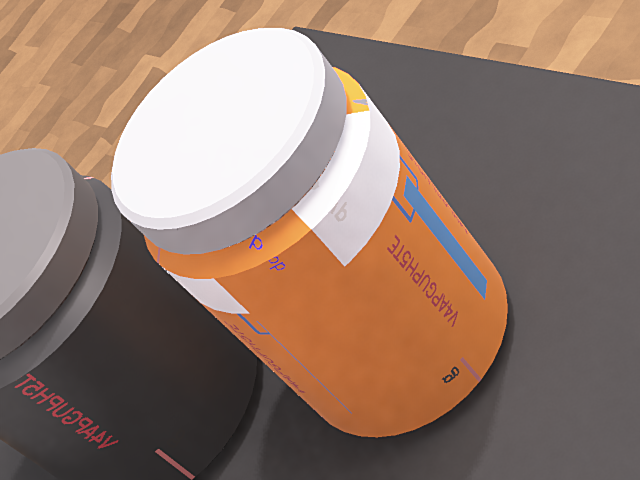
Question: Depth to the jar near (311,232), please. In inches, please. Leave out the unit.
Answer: 11.9

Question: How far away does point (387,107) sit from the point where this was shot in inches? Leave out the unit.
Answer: 18.2

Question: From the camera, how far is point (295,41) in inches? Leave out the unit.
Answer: 12.4

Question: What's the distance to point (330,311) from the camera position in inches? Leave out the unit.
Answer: 12.6

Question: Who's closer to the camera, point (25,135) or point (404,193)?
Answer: point (404,193)

